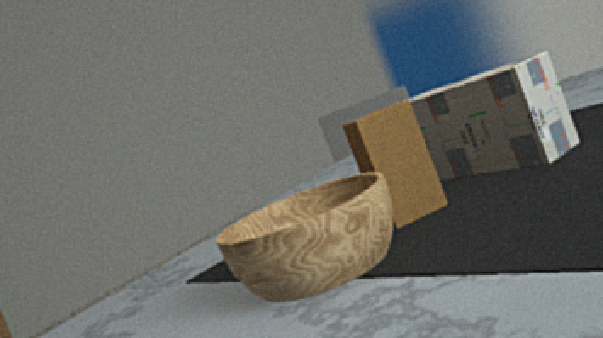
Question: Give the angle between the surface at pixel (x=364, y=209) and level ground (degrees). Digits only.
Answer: 87

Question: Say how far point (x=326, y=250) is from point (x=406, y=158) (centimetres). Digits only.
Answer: 11.7

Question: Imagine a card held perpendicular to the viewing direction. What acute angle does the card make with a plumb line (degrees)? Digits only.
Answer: 6

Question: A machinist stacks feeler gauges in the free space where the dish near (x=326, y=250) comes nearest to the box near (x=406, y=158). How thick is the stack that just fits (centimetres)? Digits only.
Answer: 0.4

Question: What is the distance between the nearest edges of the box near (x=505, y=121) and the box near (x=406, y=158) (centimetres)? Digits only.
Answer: 5.8

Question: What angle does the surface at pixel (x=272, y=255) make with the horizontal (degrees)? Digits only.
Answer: 85

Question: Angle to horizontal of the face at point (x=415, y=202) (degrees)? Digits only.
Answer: 90

